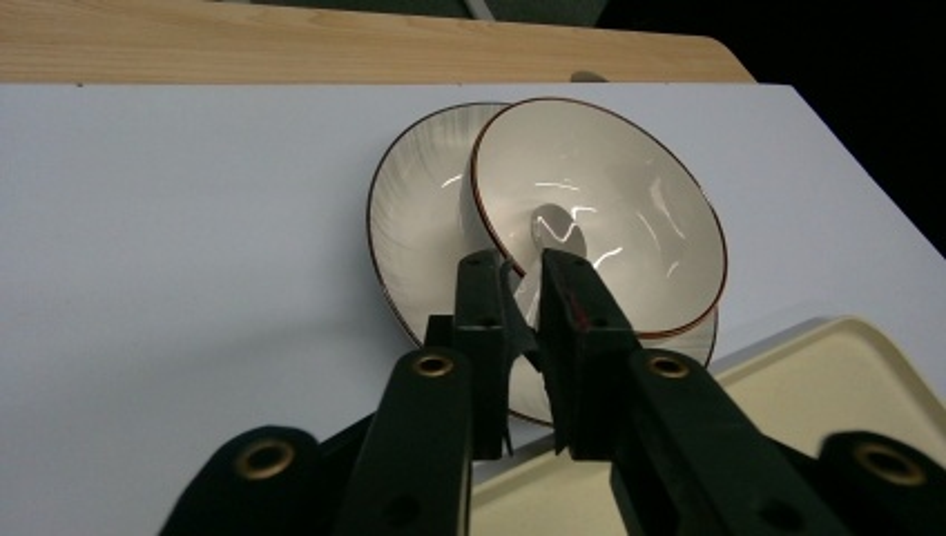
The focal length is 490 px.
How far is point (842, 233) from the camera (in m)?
0.386
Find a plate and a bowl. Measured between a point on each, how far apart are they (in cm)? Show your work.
Plate: at (416, 237), depth ≈ 23.2 cm
Bowl: at (563, 155), depth ≈ 22.5 cm
Gap across the image ≈ 7.9 cm
Depth gap = 23.2 − 22.5 = 0.7 cm
Total distance = √(gap across the image² + depth gap²) = √(7.9² + 0.7²) = 7.9 cm
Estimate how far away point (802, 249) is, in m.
0.355
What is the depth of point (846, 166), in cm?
44.9
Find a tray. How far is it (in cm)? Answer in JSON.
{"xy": [833, 383], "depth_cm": 28.7}
